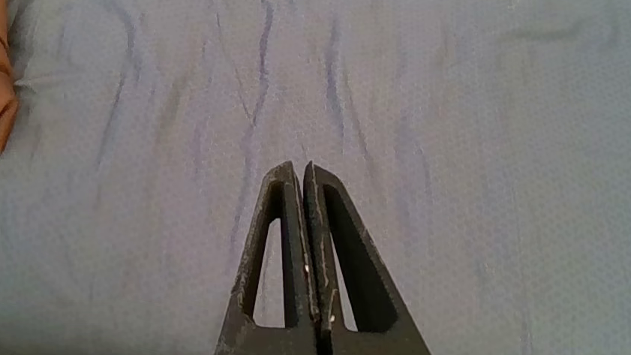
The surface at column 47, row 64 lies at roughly 0.397 meters from the camera.
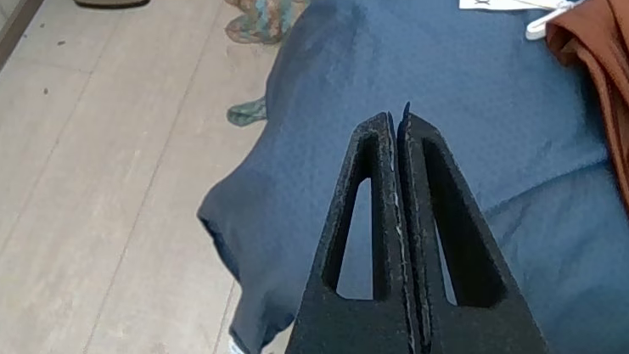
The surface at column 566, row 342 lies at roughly 0.445 meters from the camera.
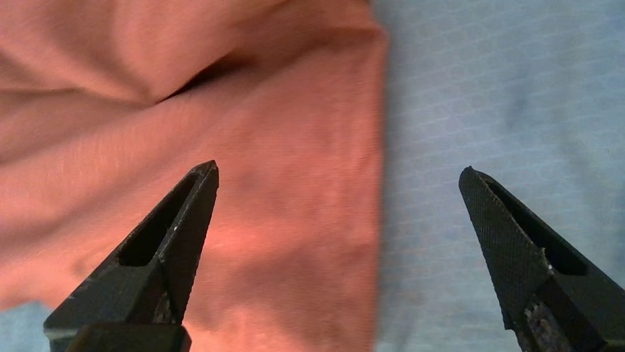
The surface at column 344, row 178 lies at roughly 0.161 meters from the camera.
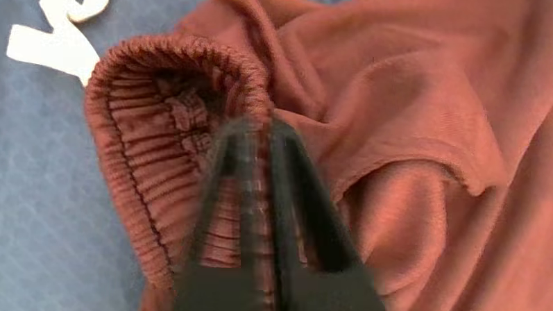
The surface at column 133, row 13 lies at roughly 0.188 meters from the camera.
